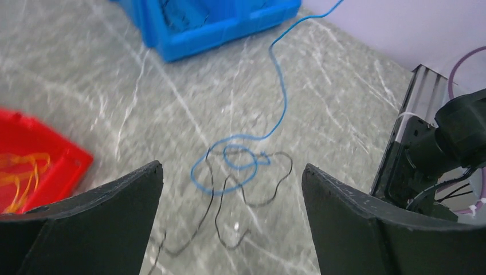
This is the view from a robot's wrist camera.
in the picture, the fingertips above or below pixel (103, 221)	above
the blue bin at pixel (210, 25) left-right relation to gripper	left
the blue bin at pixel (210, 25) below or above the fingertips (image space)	above
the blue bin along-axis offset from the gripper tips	30.8 cm
